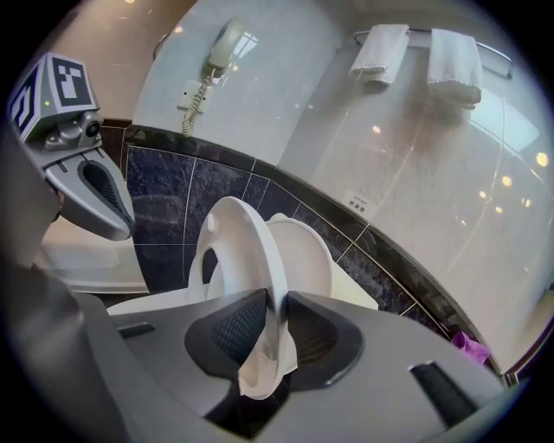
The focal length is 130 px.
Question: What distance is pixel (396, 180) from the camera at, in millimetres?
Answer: It's roughly 251 mm from the lens.

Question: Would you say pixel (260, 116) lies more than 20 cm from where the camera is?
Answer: yes

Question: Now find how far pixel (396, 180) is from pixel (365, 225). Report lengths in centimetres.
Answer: About 14.2 cm apart.

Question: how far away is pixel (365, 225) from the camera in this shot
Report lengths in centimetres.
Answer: Close to 31.1 cm.

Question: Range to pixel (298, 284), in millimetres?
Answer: I'd estimate 232 mm.

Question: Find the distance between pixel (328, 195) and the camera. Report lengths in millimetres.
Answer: I'd say 397 mm.

